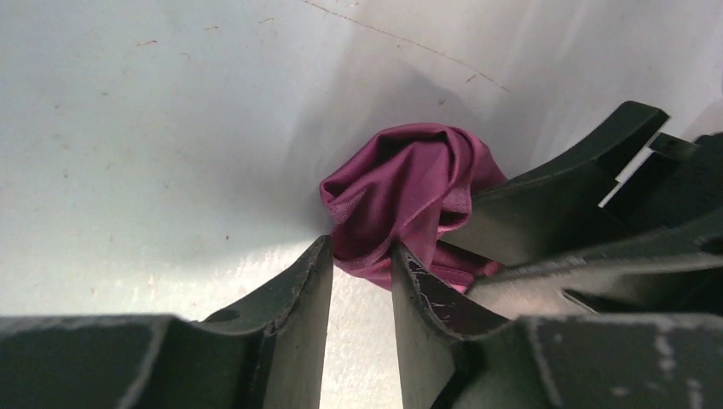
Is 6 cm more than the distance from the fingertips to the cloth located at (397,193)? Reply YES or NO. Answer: YES
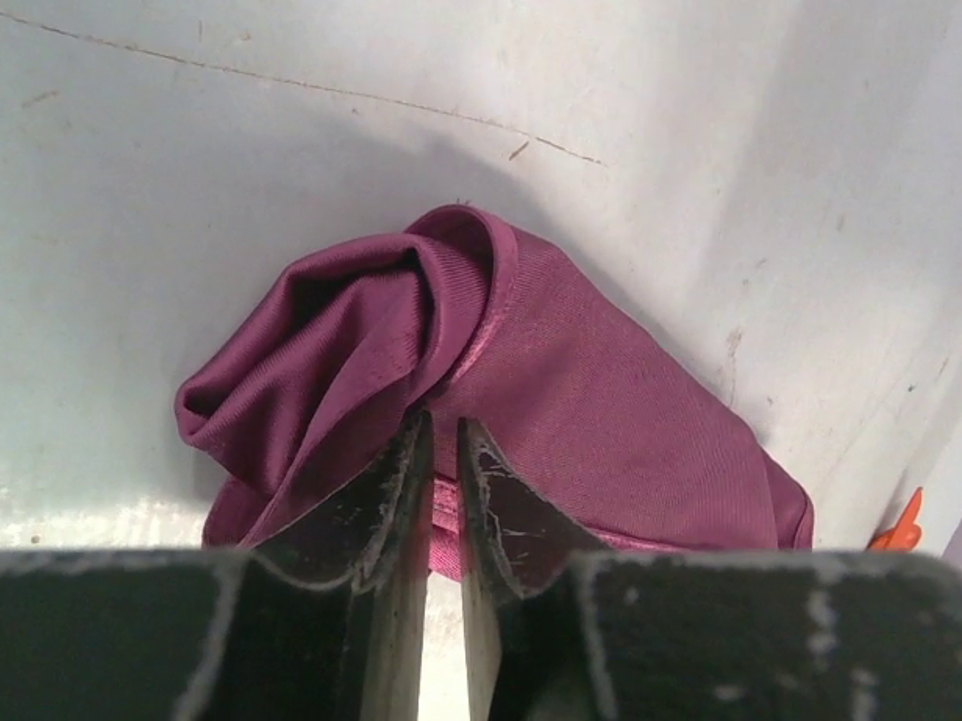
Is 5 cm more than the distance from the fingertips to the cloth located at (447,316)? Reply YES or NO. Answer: YES
